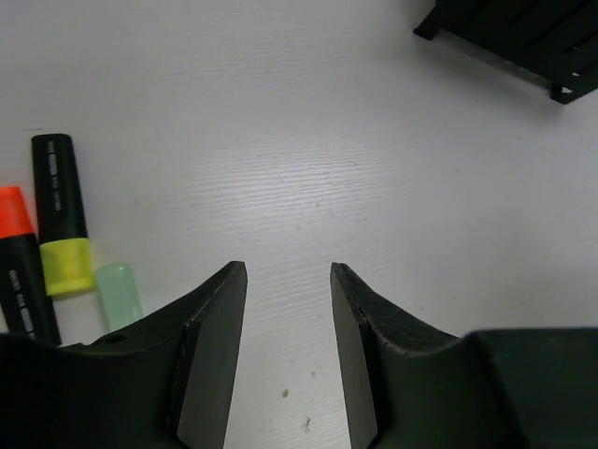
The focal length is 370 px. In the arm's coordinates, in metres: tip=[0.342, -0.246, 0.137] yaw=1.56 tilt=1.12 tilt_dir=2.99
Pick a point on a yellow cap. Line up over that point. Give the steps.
Yellow cap: at (65, 257)
Spot straight below the gripper: (248, 286)
Error right in the image ≈ -0.115 m
Error up in the image ≈ 0.017 m
Image right, in the arm's axes = (cos(yaw), sin(yaw)) = (cos(1.56), sin(1.56)) = (0.011, 1.000)
Image up, in the arm's axes = (-sin(yaw), cos(yaw)) = (-1.000, 0.011)
Move = error right · image right + error up · image up = -0.115 · (0.011, 1.000) + 0.017 · (-1.000, 0.011) = (-0.018, -0.115) m
Target = tip + move = (0.342, -0.246) + (-0.018, -0.115) = (0.324, -0.361) m
Length of the move = √((-0.018)² + (-0.115)²) = 0.116 m
Lined up before the move (within 0.02 m)? 0.116 ≥ 0.02, so no
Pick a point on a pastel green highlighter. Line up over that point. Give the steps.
Pastel green highlighter: at (115, 281)
Spot straight below the gripper: (248, 286)
Error right in the image ≈ -0.087 m
Error up in the image ≈ 0.003 m
Image right, in the arm's axes = (cos(yaw), sin(yaw)) = (cos(1.56), sin(1.56)) = (0.011, 1.000)
Image up, in the arm's axes = (-sin(yaw), cos(yaw)) = (-1.000, 0.011)
Move = error right · image right + error up · image up = -0.087 · (0.011, 1.000) + 0.003 · (-1.000, 0.011) = (-0.004, -0.087) m
Target = tip + move = (0.342, -0.246) + (-0.004, -0.087) = (0.338, -0.333) m
Length of the move = √((-0.004)² + (-0.087)²) = 0.087 m
Lined up before the move (within 0.02 m)? 0.087 ≥ 0.02, so no
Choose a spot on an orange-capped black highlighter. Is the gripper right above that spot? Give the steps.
Orange-capped black highlighter: at (28, 308)
Spot straight below the gripper: (248, 286)
Error right in the image ≈ -0.133 m
Error up in the image ≈ -0.014 m
Image right, in the arm's axes = (cos(yaw), sin(yaw)) = (cos(1.56), sin(1.56)) = (0.011, 1.000)
Image up, in the arm's axes = (-sin(yaw), cos(yaw)) = (-1.000, 0.011)
Move = error right · image right + error up · image up = -0.133 · (0.011, 1.000) + (-0.014) · (-1.000, 0.011) = (0.013, -0.133) m
Target = tip + move = (0.342, -0.246) + (0.013, -0.133) = (0.355, -0.379) m
Length of the move = √(0.013² + (-0.133)²) = 0.134 m
Lined up (within 0.02 m)? 0.134 ≥ 0.02, so no
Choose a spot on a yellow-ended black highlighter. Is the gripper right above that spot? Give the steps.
Yellow-ended black highlighter: at (61, 217)
Spot straight below the gripper: (248, 286)
Error right in the image ≈ -0.120 m
Error up in the image ≈ 0.042 m
Image right, in the arm's axes = (cos(yaw), sin(yaw)) = (cos(1.56), sin(1.56)) = (0.011, 1.000)
Image up, in the arm's axes = (-sin(yaw), cos(yaw)) = (-1.000, 0.011)
Move = error right · image right + error up · image up = -0.120 · (0.011, 1.000) + 0.042 · (-1.000, 0.011) = (-0.043, -0.120) m
Target = tip + move = (0.342, -0.246) + (-0.043, -0.120) = (0.299, -0.366) m
Length of the move = √((-0.043)² + (-0.120)²) = 0.127 m
Lined up (within 0.02 m)? 0.127 ≥ 0.02, so no
